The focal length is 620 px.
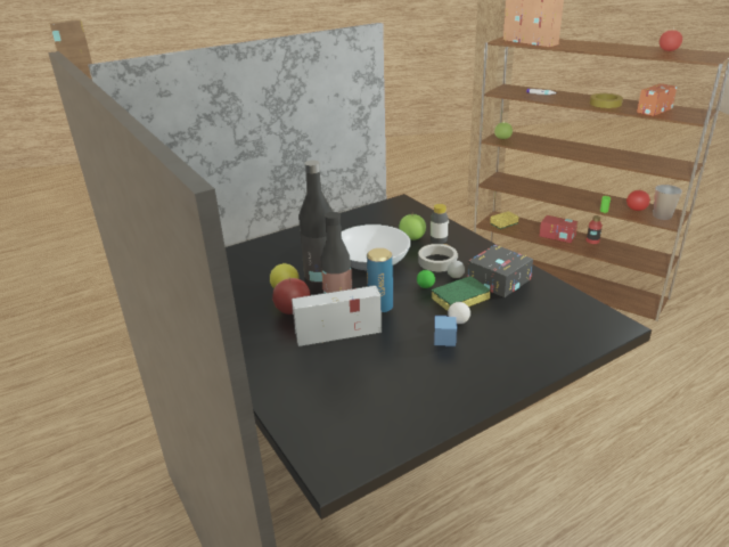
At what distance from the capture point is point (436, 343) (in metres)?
1.207

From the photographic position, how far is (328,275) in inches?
48.68

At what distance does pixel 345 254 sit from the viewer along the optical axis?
1227 mm

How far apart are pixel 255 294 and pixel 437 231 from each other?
0.483 metres

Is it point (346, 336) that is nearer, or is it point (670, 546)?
point (346, 336)

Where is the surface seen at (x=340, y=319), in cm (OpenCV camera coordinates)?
(-4.8, 9.1, 121.3)

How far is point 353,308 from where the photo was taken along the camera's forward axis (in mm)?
1207

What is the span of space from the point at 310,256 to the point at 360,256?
0.222 m

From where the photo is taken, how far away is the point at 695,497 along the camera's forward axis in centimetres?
168.3

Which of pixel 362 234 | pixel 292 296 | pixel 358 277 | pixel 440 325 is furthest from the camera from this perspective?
pixel 362 234

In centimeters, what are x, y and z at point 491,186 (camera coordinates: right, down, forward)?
(53.1, -36.5, 258.5)

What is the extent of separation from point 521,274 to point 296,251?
557mm

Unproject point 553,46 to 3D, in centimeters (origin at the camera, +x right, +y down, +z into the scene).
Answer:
(67.4, -81.3, 221.1)

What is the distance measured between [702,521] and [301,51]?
1.612 metres

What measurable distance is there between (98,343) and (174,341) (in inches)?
63.93

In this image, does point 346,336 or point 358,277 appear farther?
point 358,277

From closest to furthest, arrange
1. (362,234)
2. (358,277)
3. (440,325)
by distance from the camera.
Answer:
(440,325)
(358,277)
(362,234)

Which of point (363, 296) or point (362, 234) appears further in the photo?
point (362, 234)

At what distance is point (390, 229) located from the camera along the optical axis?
1544mm

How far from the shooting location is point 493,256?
1.390 meters

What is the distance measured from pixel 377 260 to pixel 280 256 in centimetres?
37.9

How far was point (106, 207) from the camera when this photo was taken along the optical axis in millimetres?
1170

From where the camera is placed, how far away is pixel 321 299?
3.940 feet
